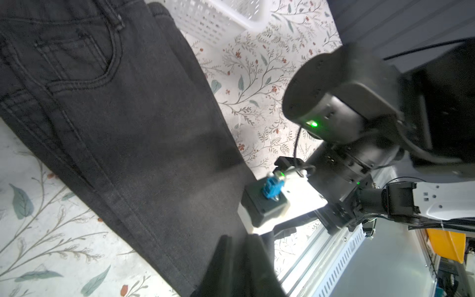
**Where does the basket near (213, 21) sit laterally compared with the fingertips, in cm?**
The lateral move that lines the hand up with the basket near (213, 21) is 3.4 centimeters to the left.

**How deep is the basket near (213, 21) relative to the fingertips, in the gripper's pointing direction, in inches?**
Along where the gripper points, the separation between its tips and the basket near (213, 21) is 9.1 inches.

